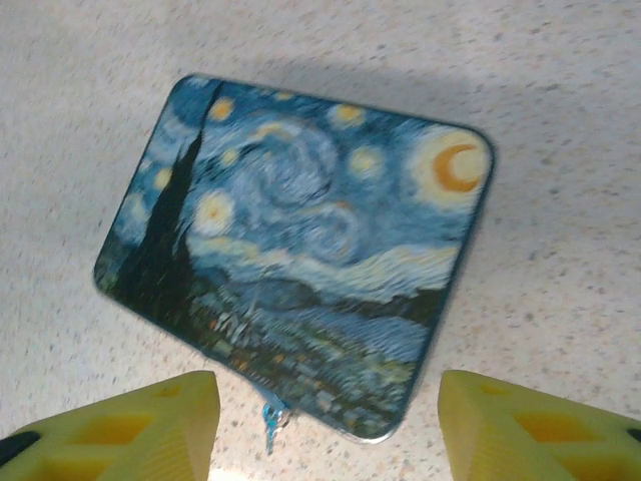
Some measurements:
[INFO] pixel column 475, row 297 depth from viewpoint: 20.9 cm
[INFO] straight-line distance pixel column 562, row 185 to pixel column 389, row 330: 13.3 cm
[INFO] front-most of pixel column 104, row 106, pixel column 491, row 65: Pixel column 491, row 65
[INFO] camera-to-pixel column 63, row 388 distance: 29.6 cm
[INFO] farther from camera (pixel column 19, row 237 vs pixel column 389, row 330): Pixel column 19, row 237
